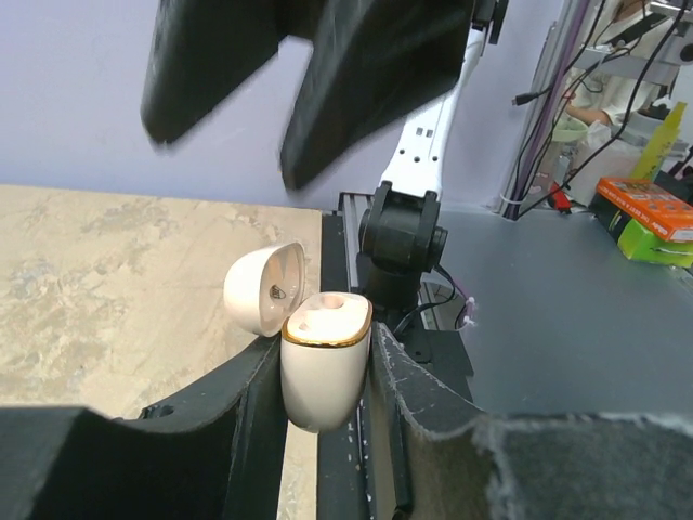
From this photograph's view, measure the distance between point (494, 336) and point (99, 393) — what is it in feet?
1.358

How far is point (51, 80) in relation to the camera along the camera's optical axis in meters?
0.618

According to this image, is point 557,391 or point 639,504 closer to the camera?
point 639,504

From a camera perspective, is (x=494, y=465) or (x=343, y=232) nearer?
(x=494, y=465)

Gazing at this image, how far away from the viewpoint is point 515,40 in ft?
2.032

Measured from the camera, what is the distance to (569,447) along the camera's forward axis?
0.032 m

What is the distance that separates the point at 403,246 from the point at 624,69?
0.512 m

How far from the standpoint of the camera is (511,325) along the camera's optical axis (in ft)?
1.693

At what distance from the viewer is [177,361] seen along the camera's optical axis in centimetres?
41.9

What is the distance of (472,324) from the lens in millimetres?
509

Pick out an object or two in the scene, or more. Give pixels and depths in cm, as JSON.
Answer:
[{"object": "charging case", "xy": [324, 378], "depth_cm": 10.8}]

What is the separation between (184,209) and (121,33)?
258 millimetres

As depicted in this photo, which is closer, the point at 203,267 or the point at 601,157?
the point at 203,267

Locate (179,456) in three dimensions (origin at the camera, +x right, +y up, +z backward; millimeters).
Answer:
(-19, -21, -46)

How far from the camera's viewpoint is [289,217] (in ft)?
2.241

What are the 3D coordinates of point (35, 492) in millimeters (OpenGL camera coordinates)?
(-22, -16, -29)

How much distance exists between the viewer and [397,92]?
0.458ft
